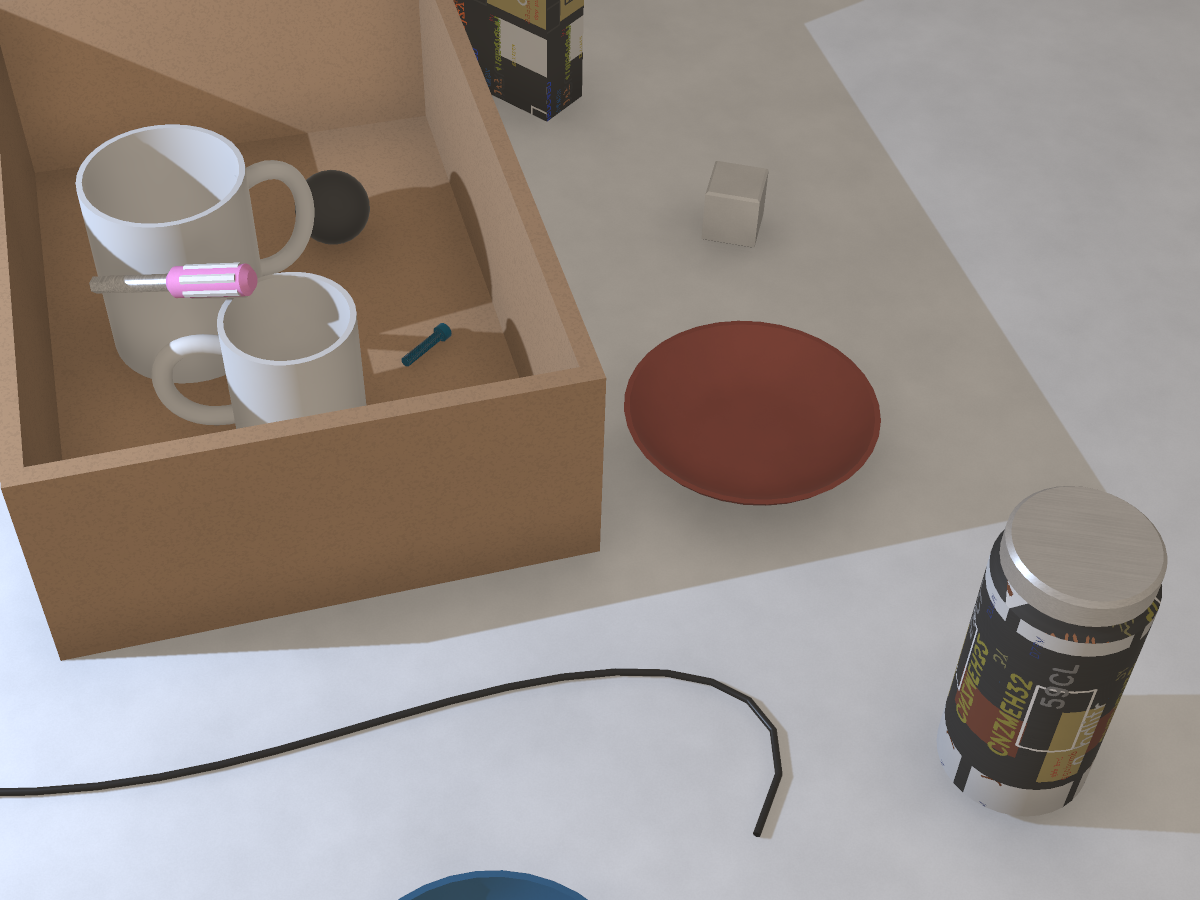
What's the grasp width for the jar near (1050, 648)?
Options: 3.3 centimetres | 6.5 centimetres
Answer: 6.5 centimetres
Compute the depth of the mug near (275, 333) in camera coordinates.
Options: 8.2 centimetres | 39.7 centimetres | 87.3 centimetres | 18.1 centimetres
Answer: 87.3 centimetres
